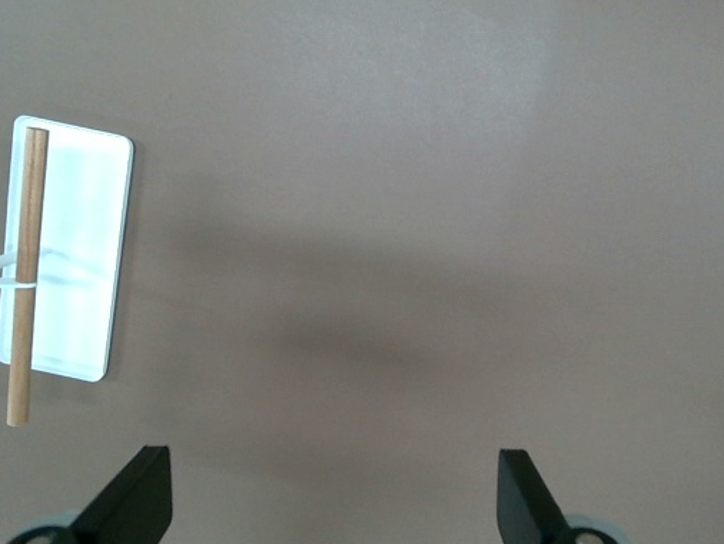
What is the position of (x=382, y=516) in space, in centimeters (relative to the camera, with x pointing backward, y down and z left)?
(-57.3, 24.8, -2.1)

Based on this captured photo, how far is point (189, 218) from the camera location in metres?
0.510

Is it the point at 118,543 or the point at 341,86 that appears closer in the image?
the point at 118,543

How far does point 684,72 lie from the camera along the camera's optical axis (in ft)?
1.508

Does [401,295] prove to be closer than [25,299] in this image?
No

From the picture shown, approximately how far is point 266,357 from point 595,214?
333 millimetres

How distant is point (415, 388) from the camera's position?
53.8 centimetres

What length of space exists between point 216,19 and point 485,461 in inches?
18.96

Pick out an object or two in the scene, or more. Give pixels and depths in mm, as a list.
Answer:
- rack (66, 252): 517 mm

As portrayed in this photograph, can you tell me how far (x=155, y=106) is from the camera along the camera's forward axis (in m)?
0.488

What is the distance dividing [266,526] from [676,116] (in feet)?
1.820

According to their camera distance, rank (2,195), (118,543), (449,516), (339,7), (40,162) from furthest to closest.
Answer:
(449,516)
(2,195)
(339,7)
(40,162)
(118,543)

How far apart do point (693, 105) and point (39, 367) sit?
25.58 inches

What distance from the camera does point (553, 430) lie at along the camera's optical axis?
1.776 ft

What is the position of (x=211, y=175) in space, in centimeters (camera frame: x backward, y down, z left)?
(-50.0, -8.8, 13.6)

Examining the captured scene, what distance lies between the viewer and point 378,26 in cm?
46.4

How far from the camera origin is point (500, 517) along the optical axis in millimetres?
149

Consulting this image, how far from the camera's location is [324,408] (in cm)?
54.7
